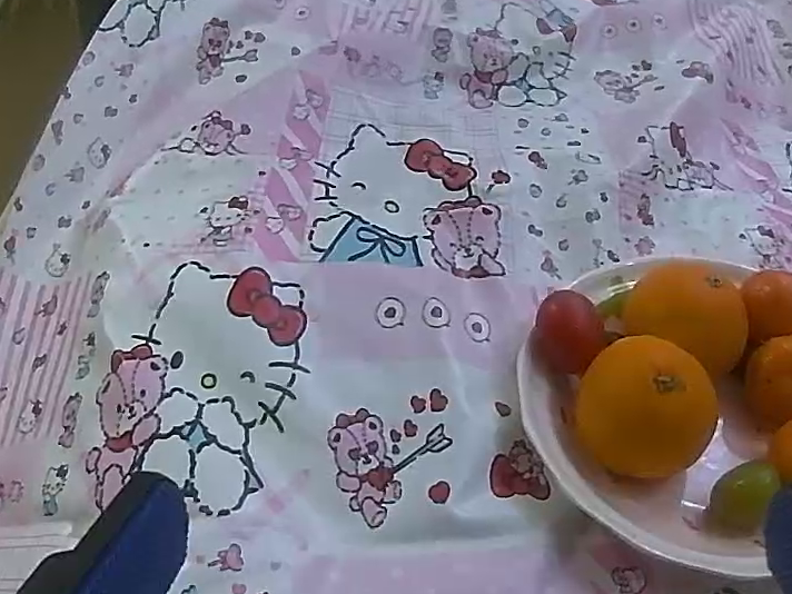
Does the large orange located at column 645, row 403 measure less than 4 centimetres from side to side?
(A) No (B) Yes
(A) No

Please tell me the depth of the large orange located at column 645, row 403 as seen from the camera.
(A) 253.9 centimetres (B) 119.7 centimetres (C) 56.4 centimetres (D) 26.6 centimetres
(D) 26.6 centimetres

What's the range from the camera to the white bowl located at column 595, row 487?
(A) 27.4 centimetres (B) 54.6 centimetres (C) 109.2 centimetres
(A) 27.4 centimetres

